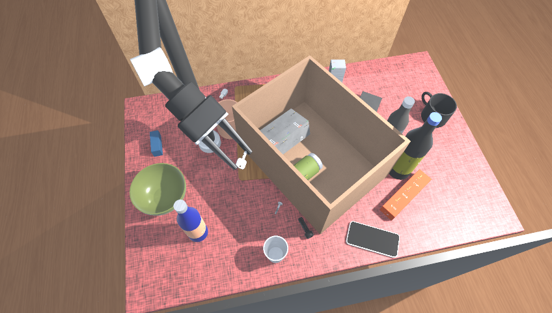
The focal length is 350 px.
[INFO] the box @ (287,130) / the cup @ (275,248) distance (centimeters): 36.5
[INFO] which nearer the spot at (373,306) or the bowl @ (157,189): bowl @ (157,189)
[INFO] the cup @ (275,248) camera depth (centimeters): 103.0
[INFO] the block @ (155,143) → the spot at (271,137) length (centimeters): 38.2
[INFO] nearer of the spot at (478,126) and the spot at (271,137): spot at (271,137)
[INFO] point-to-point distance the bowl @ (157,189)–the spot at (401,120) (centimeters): 78.0
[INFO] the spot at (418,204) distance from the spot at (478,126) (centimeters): 147.2
